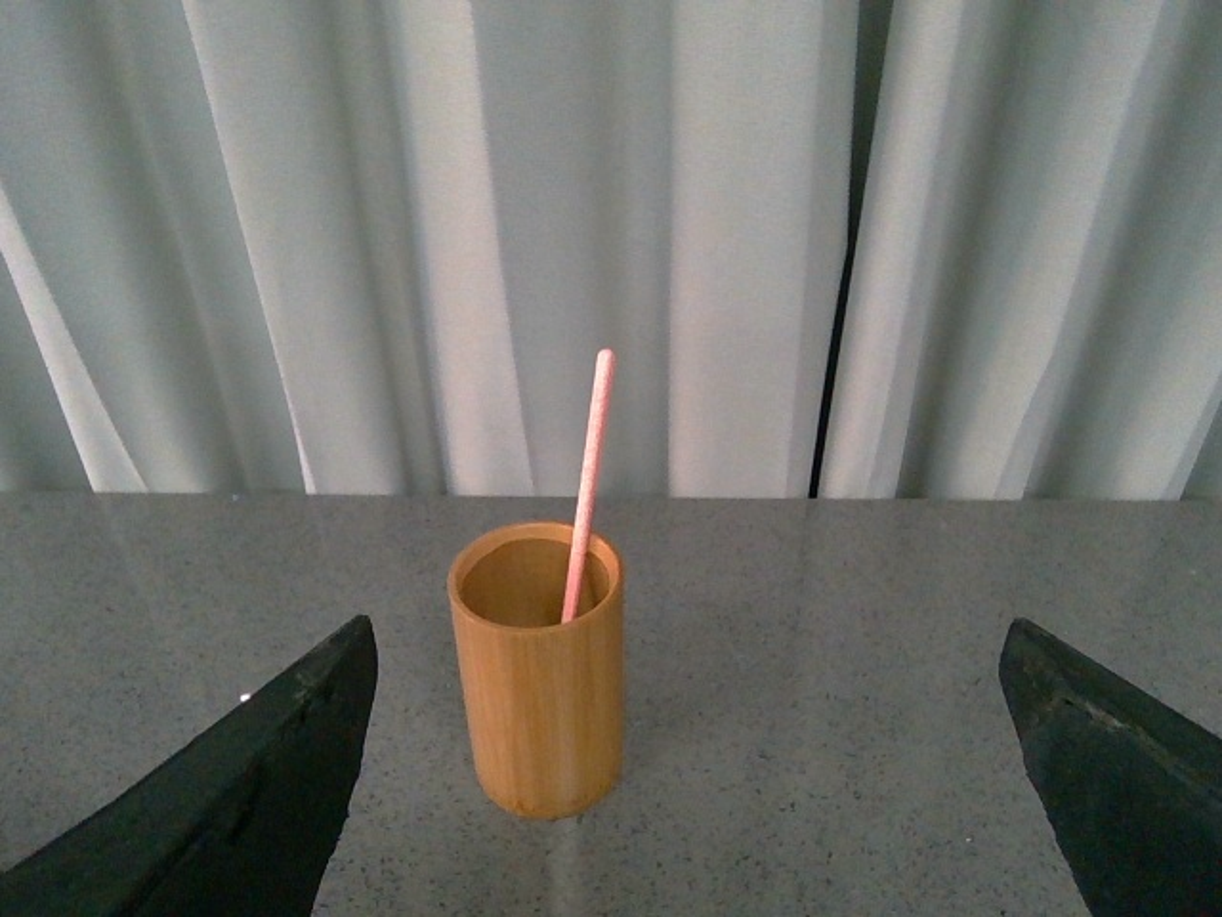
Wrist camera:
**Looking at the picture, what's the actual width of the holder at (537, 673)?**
74 millimetres.

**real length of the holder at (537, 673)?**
147 millimetres.

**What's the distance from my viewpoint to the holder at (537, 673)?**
329 millimetres.

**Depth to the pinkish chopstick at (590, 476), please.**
368 millimetres.

